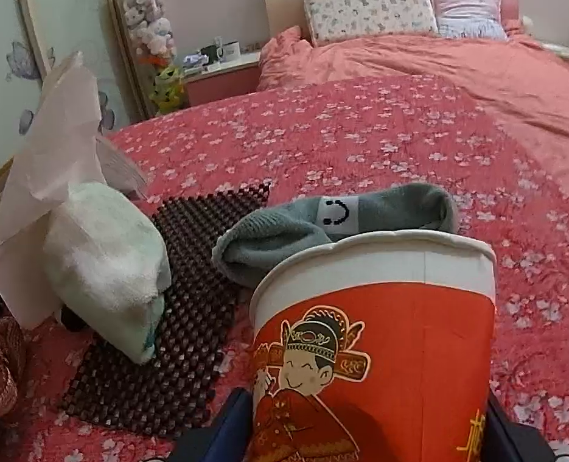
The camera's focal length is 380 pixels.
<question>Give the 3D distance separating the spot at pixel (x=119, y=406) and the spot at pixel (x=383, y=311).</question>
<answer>11.7 cm</answer>
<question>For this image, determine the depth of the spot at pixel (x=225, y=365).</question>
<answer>14.2 cm</answer>
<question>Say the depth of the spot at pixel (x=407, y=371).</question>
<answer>7.8 cm</answer>
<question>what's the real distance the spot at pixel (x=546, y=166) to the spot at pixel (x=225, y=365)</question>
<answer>78.3 cm</answer>
